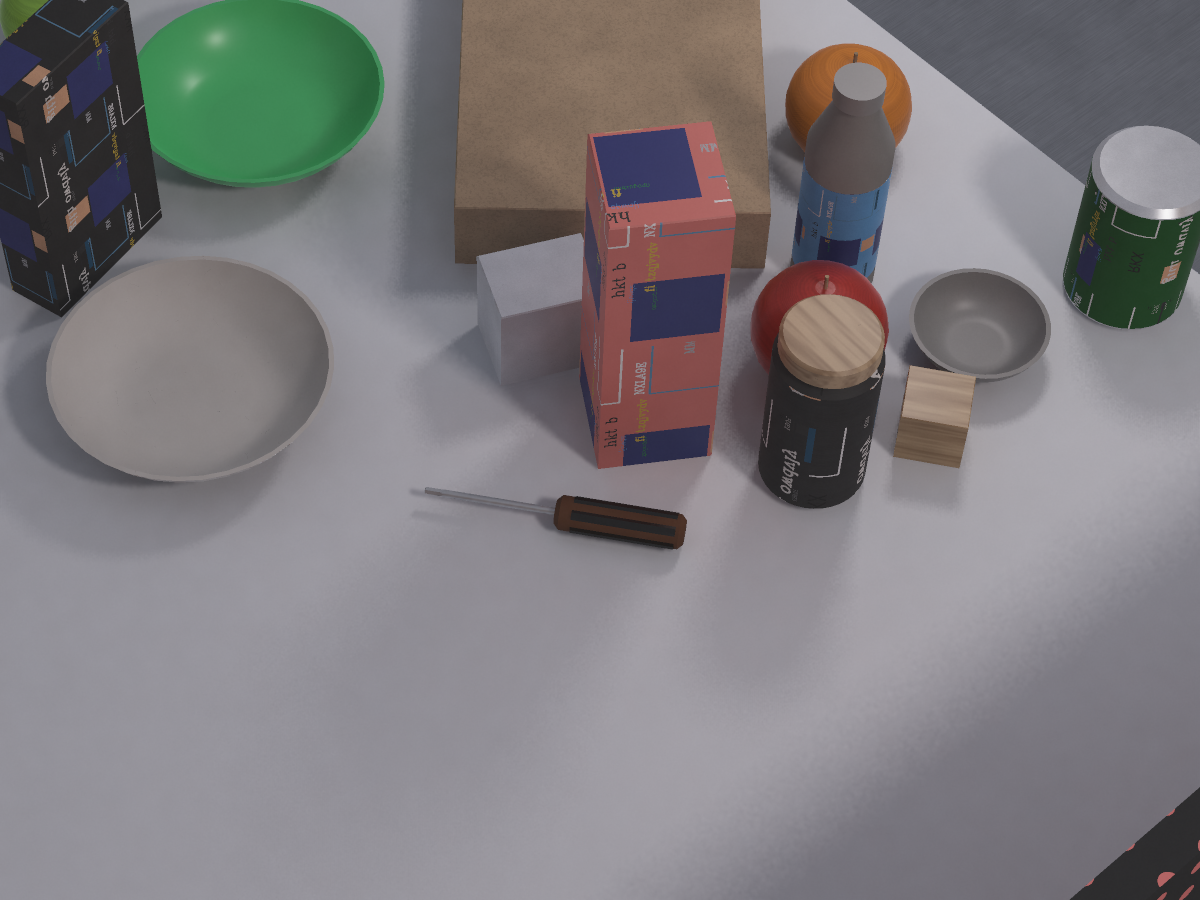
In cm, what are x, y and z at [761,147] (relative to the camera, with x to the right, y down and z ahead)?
(10.0, -18.6, 164.5)

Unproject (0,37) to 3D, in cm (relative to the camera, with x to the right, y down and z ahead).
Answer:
(-39.4, -27.1, 175.7)

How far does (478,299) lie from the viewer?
1.601 metres

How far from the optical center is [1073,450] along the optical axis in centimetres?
157.9

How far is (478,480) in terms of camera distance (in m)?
1.555

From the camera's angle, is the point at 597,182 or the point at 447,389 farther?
the point at 447,389

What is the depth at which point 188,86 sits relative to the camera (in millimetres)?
1721

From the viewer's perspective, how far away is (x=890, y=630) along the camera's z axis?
1.501 metres

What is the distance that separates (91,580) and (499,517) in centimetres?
23.4

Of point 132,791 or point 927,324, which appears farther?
point 927,324

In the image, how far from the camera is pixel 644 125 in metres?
1.654

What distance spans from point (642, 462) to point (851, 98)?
0.243 m

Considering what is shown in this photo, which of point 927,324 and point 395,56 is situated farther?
point 395,56

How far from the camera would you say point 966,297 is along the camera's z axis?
163.3 centimetres

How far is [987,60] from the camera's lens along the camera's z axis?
2733 mm

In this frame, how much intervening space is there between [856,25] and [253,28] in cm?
40.0

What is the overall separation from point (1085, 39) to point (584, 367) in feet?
4.414
